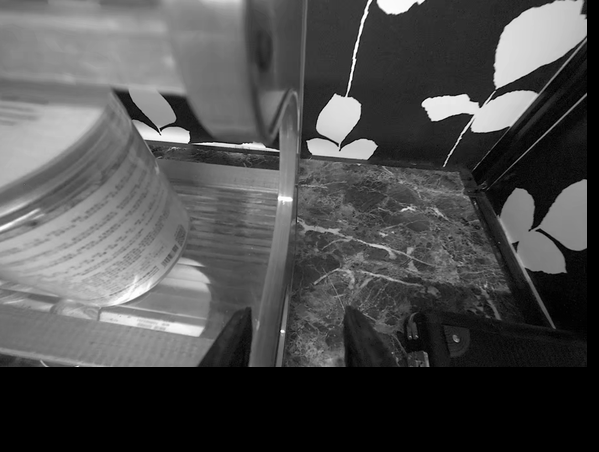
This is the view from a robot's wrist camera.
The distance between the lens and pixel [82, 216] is 0.087 meters.
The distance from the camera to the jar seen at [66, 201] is 0.081 meters.
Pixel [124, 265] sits 0.114 meters from the camera.
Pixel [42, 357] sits 0.116 meters from the camera.
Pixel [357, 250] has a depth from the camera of 0.323 meters.
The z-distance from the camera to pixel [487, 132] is 0.392 meters.
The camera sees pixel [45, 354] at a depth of 0.116 meters.
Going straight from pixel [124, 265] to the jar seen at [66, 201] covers 0.048 meters.
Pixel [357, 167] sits 0.425 meters from the camera.
